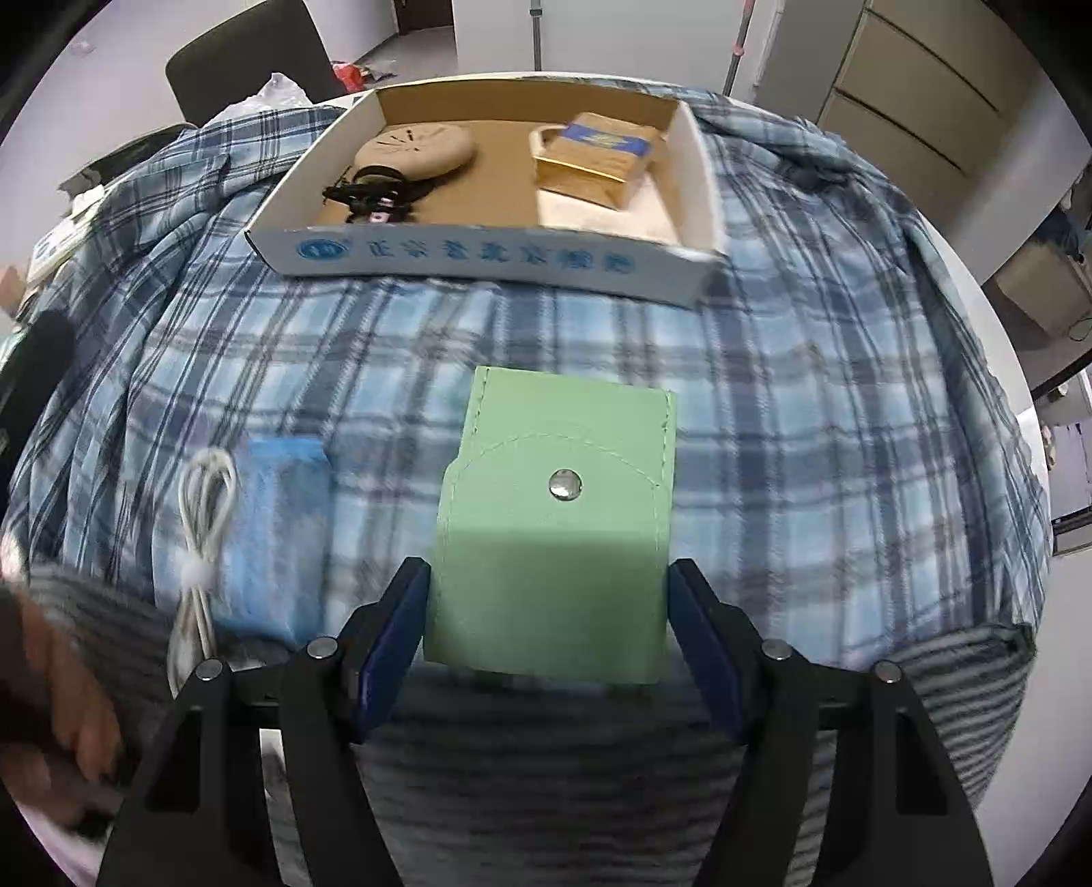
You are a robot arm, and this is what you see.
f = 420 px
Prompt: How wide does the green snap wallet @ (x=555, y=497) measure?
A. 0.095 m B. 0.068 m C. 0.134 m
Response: B.

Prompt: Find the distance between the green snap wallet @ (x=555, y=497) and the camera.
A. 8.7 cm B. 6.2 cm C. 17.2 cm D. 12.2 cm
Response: D.

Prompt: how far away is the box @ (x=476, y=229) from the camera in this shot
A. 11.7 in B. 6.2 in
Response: B.

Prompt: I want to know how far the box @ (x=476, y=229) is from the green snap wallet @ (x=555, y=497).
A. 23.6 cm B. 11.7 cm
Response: B.

